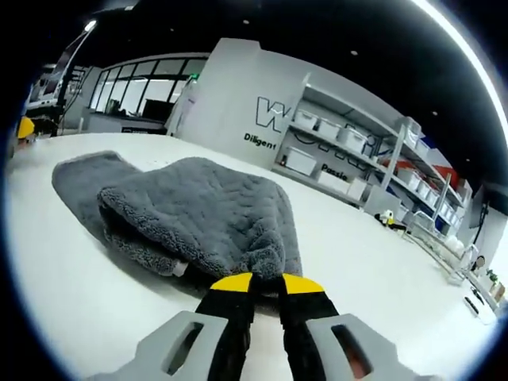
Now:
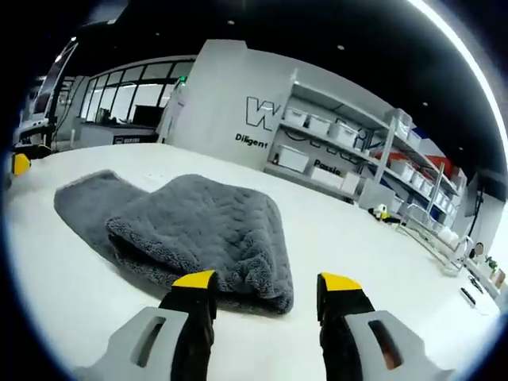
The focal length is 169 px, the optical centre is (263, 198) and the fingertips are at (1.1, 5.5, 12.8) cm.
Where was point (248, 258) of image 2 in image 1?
[258, 249]
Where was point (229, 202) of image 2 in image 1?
[238, 188]
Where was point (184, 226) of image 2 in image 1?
[185, 206]
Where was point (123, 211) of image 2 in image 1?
[120, 182]
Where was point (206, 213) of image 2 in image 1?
[213, 198]
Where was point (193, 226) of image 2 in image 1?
[195, 208]
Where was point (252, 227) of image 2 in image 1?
[263, 214]
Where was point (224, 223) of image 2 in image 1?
[230, 209]
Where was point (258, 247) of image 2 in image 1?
[269, 237]
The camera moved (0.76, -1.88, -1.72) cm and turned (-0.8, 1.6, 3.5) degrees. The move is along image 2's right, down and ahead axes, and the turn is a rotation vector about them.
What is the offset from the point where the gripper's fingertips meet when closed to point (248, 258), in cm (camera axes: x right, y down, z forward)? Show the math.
In image 1: (258, 249)
Lens distortion: too large to triangulate
Estimated depth ≈ 14.8 cm
Right of the camera ≈ -1.3 cm
Down from the camera ≈ 5.6 cm
Offset = (right, down, depth) - fingertips = (-1.3, 5.6, 14.8) - (1.1, 5.5, 12.8) = (-2.4, 0.1, 2.0) cm
Between the fingers? no
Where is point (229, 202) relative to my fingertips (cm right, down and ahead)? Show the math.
In image 1: (238, 188)
Lens distortion: small
Without the rotation = (238, 188) rotated by (0.8, -1.6, -3.5) degrees = (232, 187)
Shift in y = 187 - 202 = -15 px
Pixels from centre = 187 - 198 = -11 px
Depth = (focal length × move down - pixels from centre × move ahead) / shift = (169 × (-1.88) - (-11) × (-1.72)) / (-15) = (-317.72 - 18.92) / (-15) = -336.64 / (-15) = 22.4 cm
Right of the camera = (x - centre x) × depth / focal length = (229 - 263) × 22.4 / 169 = -4.5 cm
Down from the camera = (y - centre y) × depth / focal length = (202 - 198) × 22.4 / 169 = 0.5 cm
Offset = (right, down, depth) - fingertips = (-4.5, 0.5, 22.4) - (1.1, 5.5, 12.8) = (-5.6, -5.0, 9.6) cm
Between the fingers? no
